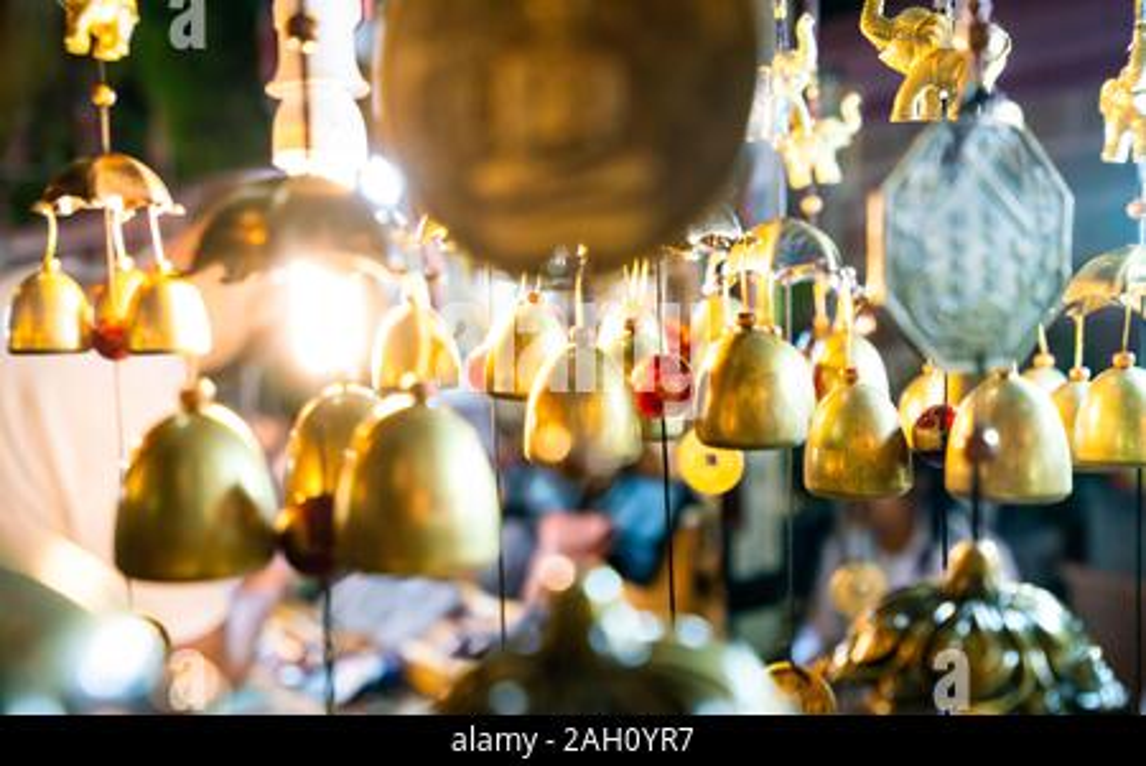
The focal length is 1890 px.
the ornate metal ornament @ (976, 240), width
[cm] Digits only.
4.0
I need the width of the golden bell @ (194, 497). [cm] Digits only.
3.2
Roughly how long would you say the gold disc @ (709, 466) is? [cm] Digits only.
2.2
